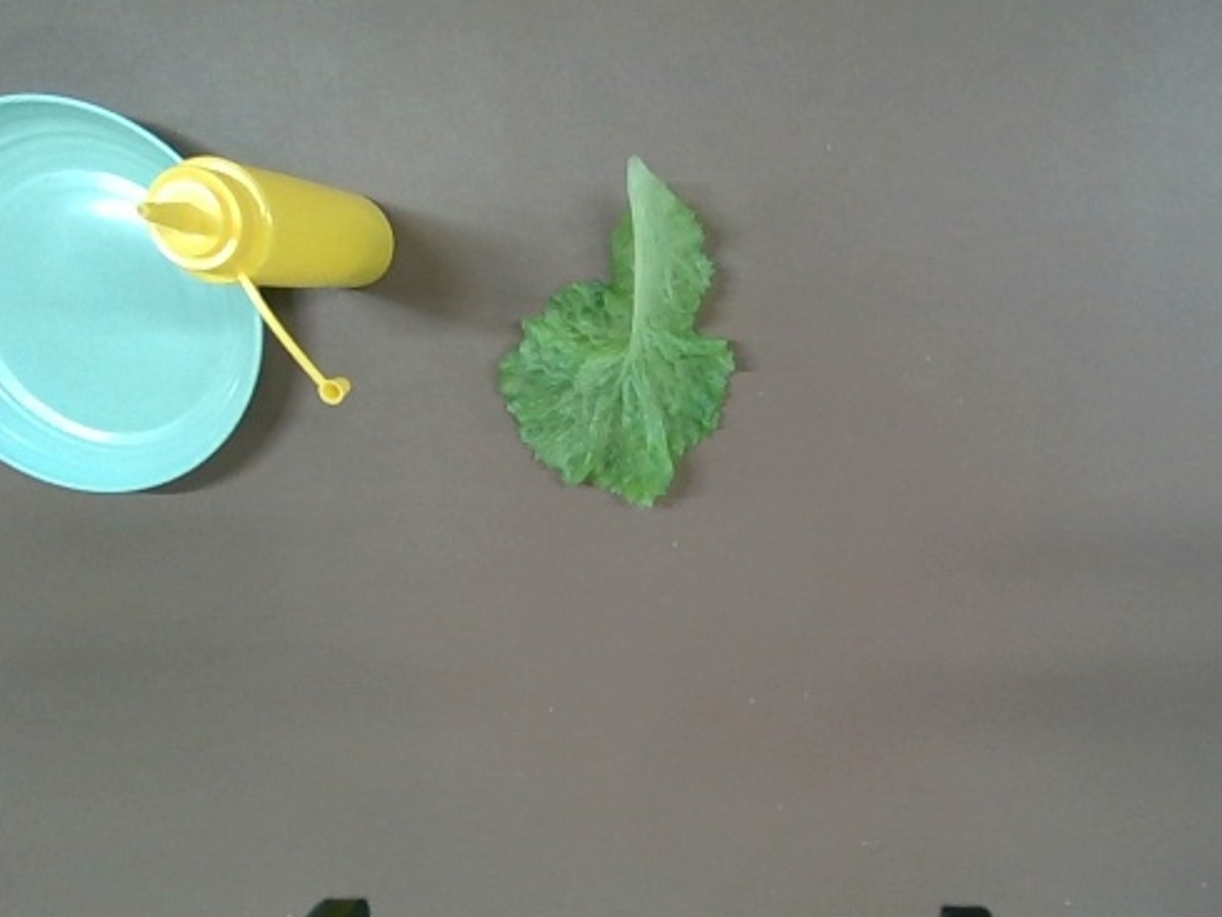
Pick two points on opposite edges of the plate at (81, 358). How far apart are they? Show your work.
Actual size ≈ 19.7 cm
Edges: (92, 106), (92, 490)
Apparent size = 490 − 106 = 384 px
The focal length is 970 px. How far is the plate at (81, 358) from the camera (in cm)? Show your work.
Distance from the camera = focal length × actual size / apparent size = 970 × 19.7 / 384 = 49.8 cm
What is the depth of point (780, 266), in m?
0.507
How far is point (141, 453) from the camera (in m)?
0.532
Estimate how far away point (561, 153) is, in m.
0.495
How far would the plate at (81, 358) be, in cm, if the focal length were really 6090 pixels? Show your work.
Distance from the camera = focal length × actual size / apparent size = 6090 × 19.7 / 384 = 312.4 cm
